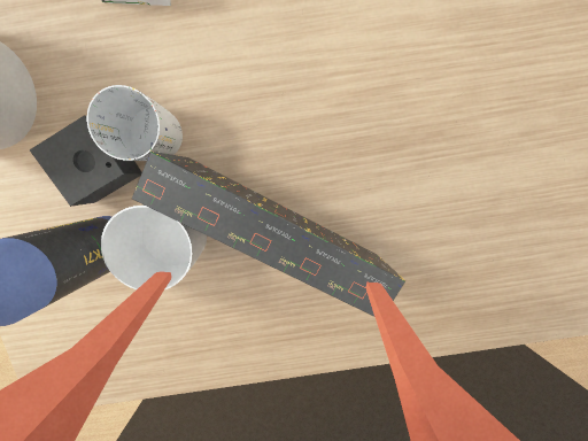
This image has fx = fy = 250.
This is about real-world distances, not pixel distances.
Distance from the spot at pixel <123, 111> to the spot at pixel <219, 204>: 15.8 cm
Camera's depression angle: 80 degrees
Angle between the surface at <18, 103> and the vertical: 6 degrees
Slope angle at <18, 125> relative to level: 83 degrees
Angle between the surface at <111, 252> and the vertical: 4 degrees
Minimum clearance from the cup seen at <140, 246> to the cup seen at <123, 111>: 4.3 cm
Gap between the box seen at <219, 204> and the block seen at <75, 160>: 4.0 cm
